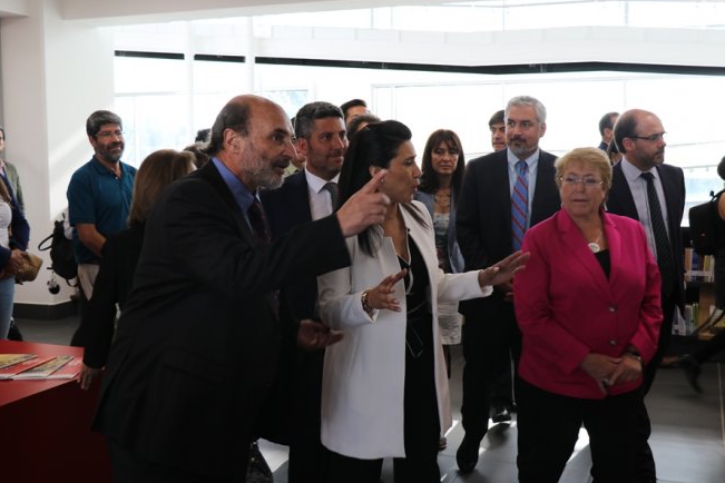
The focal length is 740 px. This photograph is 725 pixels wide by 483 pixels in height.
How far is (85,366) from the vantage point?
275 centimetres

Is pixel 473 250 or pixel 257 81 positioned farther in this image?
pixel 257 81

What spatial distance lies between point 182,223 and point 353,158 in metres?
0.78

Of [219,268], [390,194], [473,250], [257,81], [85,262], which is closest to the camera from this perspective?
[219,268]

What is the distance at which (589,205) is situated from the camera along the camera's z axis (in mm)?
2761

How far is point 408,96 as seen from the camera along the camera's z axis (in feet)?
39.8

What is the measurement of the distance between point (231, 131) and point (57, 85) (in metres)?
6.50

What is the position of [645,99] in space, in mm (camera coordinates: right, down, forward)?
(4322, -2169, 11151)

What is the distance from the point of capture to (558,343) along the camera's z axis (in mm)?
2690

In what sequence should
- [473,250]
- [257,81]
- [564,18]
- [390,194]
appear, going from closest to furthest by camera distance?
1. [390,194]
2. [473,250]
3. [564,18]
4. [257,81]

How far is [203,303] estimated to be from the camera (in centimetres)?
193

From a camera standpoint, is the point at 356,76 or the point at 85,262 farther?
the point at 356,76

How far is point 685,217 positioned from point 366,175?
304 inches

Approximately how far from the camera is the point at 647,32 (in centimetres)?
1053

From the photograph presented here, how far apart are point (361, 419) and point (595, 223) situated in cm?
118

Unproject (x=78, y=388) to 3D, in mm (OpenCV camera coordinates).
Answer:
(-1105, 574, 2898)

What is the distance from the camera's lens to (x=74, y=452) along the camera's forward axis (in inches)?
115

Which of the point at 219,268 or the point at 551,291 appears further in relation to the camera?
the point at 551,291

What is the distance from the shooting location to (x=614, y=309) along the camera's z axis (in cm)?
268

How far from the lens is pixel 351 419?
2.41m

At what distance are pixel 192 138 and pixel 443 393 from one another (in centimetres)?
960

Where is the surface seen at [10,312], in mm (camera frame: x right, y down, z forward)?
(-2121, 426, 4487)

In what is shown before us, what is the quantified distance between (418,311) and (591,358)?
66cm
